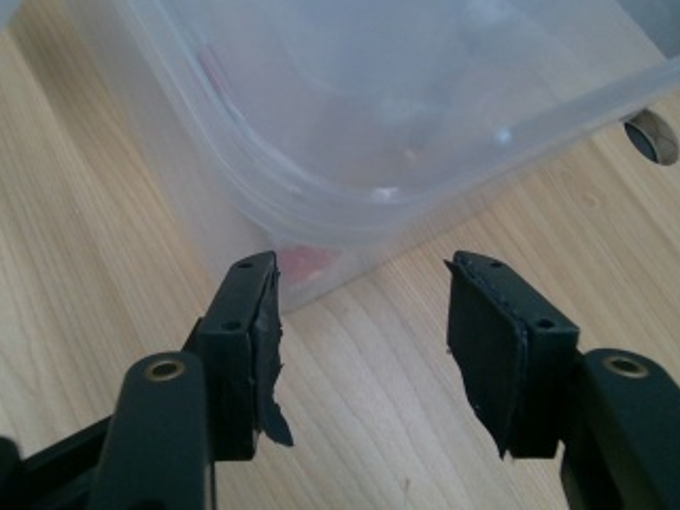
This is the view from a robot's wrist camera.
depth at pixel (538, 466) ... 209 millimetres
depth at pixel (366, 311) ... 210 millimetres
depth at pixel (532, 321) ... 76 millimetres
